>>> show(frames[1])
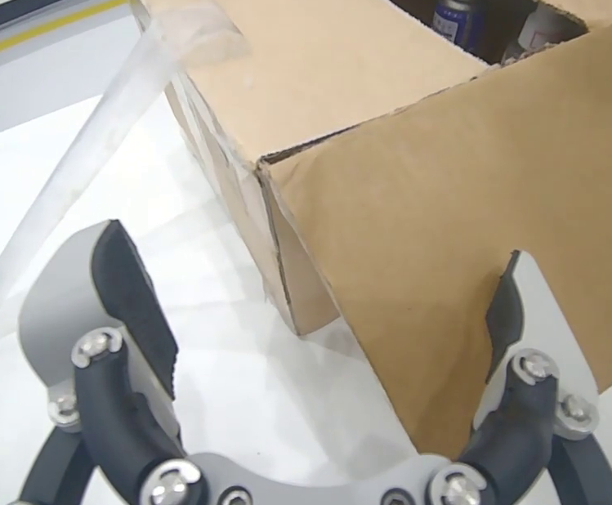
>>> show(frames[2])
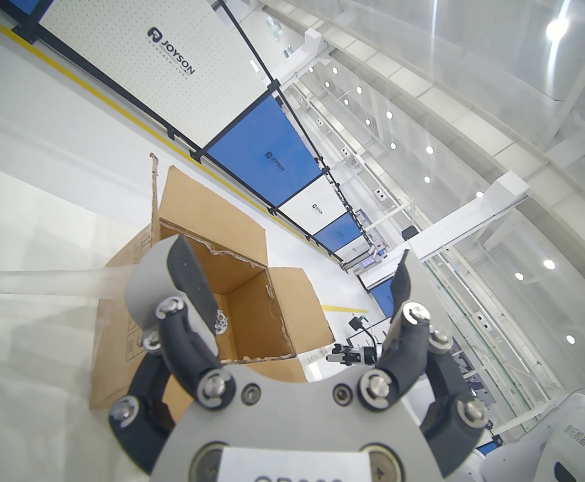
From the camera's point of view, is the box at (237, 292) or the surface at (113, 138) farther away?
the surface at (113, 138)
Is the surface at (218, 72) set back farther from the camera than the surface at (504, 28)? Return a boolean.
false
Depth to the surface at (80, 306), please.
about 327 mm
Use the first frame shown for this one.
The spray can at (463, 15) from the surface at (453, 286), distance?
about 277 mm
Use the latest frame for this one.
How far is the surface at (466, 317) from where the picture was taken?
about 5517 mm
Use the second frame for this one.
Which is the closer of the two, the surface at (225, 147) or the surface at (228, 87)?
the surface at (228, 87)
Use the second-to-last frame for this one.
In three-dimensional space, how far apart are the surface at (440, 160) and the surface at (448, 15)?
about 245 mm
